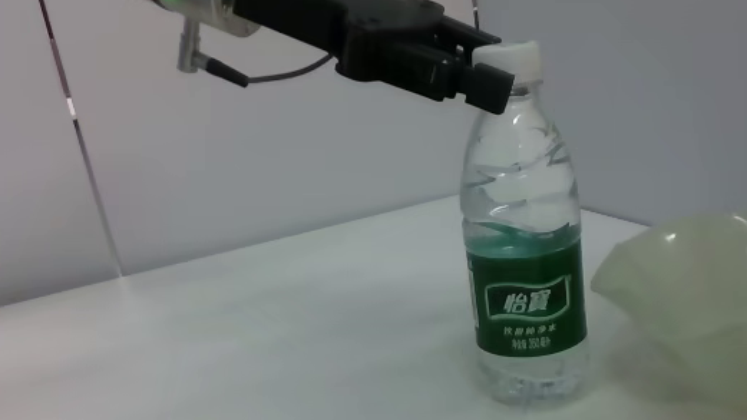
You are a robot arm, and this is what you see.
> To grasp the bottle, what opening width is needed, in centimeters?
In reality, the bottle is 5.8 cm wide.
